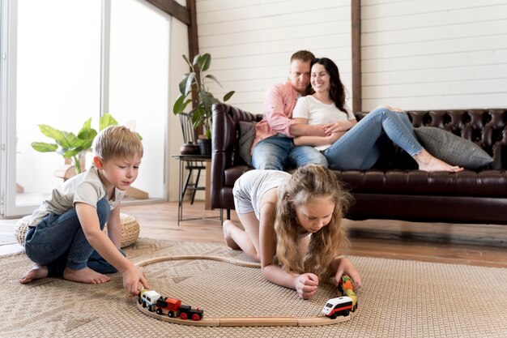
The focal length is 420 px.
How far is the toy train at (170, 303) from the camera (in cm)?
101.6
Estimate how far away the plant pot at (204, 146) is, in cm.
303.9
